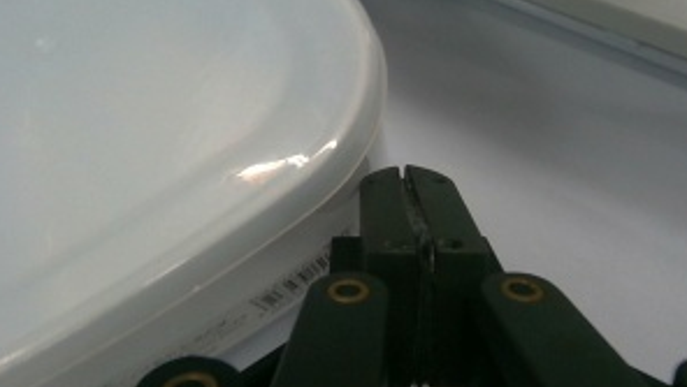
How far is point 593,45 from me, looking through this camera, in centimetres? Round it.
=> About 15 centimetres.
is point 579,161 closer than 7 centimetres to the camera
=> No.
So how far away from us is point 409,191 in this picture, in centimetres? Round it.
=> About 11 centimetres.
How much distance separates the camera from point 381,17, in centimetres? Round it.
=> About 17 centimetres.
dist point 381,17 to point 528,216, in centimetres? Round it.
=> About 8 centimetres.
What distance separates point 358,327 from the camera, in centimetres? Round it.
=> About 6 centimetres.
